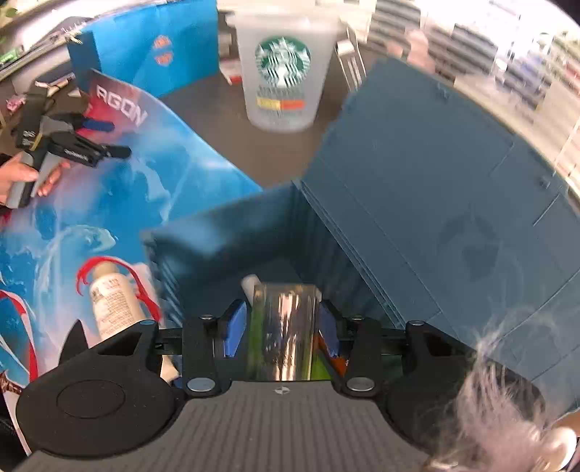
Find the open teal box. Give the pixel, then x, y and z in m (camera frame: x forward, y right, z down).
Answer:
(417,203), at (0.117, 0.065, -0.018)

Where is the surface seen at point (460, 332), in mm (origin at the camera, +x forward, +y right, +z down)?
(101, 83, 42)

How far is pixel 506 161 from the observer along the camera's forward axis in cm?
8.1

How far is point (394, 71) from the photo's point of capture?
0.117m

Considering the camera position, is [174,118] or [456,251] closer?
[456,251]

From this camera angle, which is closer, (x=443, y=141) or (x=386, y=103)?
(x=443, y=141)

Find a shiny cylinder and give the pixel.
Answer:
(286, 327)

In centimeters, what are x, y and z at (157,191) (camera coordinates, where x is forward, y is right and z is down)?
(29.7, -14.9, -6.1)

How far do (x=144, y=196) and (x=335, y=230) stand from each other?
243 mm

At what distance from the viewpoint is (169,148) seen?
343 millimetres

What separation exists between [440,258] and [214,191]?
0.253 metres

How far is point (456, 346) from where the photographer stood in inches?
2.60

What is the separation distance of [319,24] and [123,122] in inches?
13.97

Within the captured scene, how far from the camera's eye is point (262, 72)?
0.302 metres

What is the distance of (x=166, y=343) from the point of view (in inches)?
3.17

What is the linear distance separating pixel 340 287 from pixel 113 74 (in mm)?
495

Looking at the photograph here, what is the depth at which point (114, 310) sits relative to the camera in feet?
0.585

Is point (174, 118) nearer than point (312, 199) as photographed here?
No

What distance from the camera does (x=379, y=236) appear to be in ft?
0.443

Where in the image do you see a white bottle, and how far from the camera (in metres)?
(112, 301), 0.180 metres
